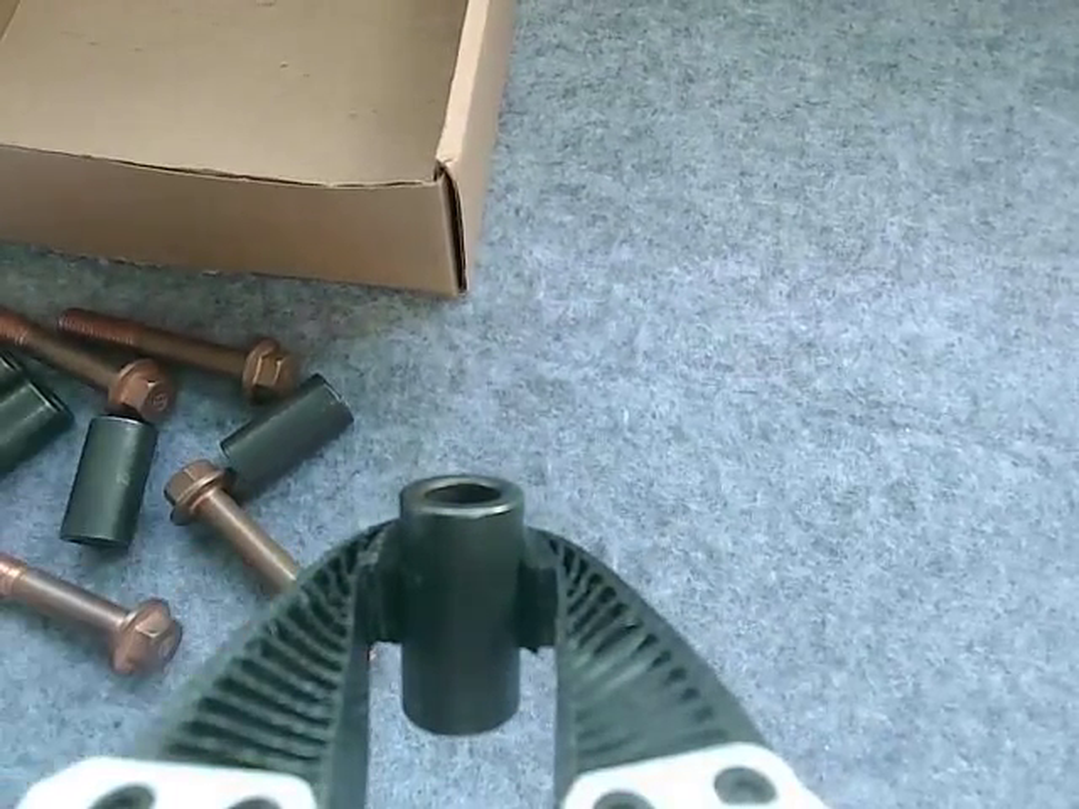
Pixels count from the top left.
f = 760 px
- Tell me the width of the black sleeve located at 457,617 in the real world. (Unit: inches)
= 0.7
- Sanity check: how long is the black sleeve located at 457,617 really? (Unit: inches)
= 1.5
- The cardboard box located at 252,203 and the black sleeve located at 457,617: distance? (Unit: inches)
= 5.5
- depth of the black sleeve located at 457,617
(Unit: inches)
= 4.3
